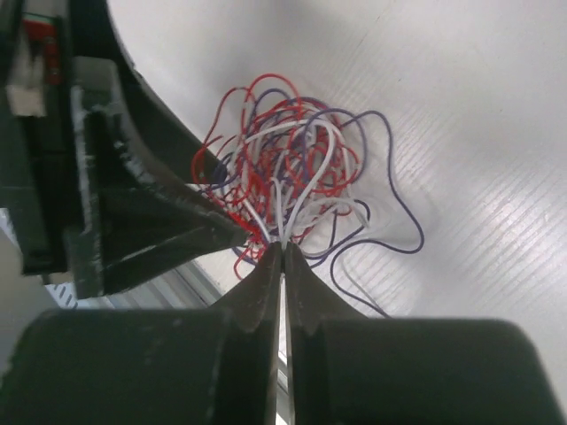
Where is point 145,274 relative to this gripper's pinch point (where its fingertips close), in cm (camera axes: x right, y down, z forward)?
(-6.3, 0.9, 1.0)

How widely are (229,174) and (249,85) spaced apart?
6.6cm

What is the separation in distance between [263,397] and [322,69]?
0.675 ft

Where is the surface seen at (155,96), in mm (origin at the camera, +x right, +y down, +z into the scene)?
(-66, -61, 175)

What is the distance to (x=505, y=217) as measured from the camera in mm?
186

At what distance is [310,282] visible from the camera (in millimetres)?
101

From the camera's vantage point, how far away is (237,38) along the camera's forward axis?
0.800ft

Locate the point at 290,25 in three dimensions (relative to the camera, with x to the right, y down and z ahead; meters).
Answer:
(0.004, -0.127, 0.227)

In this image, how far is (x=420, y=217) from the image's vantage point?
0.205 m

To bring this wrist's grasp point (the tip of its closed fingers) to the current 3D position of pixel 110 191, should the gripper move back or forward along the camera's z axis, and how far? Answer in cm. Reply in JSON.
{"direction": "back", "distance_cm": 1.9}

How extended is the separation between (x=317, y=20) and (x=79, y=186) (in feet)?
0.585

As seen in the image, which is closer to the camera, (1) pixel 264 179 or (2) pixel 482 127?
(2) pixel 482 127

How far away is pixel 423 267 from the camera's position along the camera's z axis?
0.207 metres

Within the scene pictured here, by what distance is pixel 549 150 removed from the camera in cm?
17.6

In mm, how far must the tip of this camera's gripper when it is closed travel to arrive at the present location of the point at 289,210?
77

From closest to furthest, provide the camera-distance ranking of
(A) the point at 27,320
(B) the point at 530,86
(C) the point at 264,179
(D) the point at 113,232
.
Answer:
(D) the point at 113,232, (B) the point at 530,86, (C) the point at 264,179, (A) the point at 27,320

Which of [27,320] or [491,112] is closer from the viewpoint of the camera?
[491,112]

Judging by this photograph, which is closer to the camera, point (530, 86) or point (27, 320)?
point (530, 86)

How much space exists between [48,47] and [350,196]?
0.548 feet

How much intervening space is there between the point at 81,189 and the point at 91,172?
0.043 ft

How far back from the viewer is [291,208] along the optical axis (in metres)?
0.222

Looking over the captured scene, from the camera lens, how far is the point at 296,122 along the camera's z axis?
0.222 m

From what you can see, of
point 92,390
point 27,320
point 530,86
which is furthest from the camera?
point 27,320

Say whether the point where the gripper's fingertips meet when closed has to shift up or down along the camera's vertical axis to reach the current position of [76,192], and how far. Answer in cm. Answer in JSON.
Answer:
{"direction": "up", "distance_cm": 2.6}

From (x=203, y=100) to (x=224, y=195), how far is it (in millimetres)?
80

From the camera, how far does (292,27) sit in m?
0.226

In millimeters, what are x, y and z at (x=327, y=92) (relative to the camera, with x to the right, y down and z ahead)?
(27, -80, 221)
